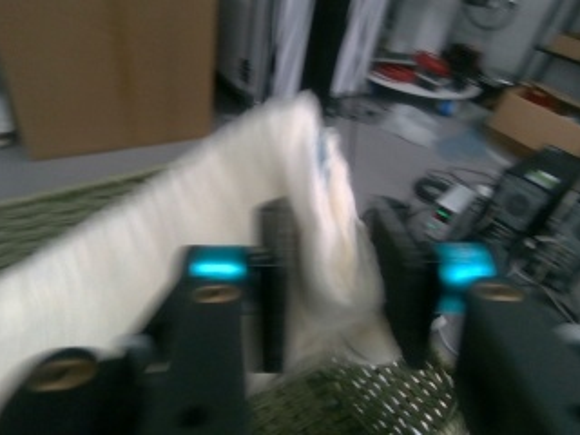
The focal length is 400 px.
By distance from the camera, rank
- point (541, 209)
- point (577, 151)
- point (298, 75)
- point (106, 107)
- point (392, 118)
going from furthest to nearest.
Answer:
point (392, 118), point (577, 151), point (106, 107), point (541, 209), point (298, 75)

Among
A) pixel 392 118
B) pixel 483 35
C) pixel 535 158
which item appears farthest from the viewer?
pixel 483 35

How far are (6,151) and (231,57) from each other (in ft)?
3.578

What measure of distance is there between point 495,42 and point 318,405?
10.087 feet

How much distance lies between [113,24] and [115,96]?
0.276 m

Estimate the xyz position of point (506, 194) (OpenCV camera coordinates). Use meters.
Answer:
(0.732, -0.077, 1.327)

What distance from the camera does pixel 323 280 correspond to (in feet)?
0.310

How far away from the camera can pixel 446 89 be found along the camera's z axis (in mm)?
2508

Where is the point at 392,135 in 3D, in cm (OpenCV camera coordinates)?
(57.9, -46.7, 223.1)

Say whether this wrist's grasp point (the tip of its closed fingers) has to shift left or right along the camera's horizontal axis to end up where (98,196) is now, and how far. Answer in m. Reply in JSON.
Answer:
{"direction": "left", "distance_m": 0.150}

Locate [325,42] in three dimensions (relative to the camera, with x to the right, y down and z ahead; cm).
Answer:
(9.5, -47.2, 105.9)

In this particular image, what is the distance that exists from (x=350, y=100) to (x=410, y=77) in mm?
409

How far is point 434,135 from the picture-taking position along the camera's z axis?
2.305m

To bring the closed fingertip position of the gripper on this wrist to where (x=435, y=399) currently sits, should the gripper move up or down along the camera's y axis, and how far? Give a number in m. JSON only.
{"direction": "down", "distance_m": 0.095}

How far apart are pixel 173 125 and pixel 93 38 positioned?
1.588ft

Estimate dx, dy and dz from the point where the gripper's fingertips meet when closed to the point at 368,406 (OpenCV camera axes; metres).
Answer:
(0.046, 0.126, 0.163)

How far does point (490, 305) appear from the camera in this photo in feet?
0.213

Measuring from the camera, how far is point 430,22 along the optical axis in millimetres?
2534

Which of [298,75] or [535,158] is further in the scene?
[535,158]

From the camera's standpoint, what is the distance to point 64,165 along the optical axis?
62.23 inches

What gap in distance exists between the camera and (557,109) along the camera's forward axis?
7.153ft

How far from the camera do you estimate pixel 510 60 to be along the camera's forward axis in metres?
2.649

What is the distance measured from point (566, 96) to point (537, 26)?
0.540m

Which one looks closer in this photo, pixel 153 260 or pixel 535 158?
pixel 153 260

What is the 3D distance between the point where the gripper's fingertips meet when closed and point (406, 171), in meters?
1.944

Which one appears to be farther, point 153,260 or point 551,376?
point 153,260

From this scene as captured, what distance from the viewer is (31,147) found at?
1.526 metres
